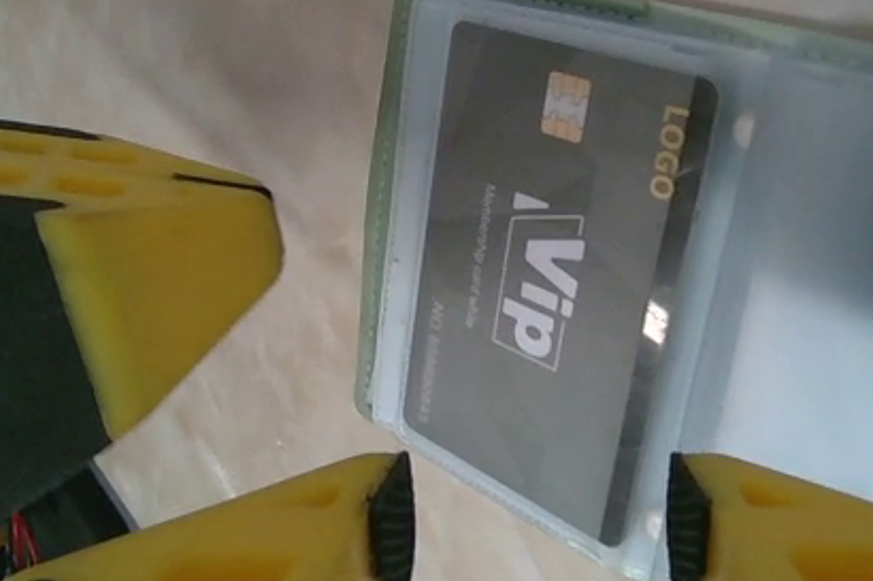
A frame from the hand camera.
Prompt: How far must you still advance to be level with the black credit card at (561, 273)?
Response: Around 0.058m forward.

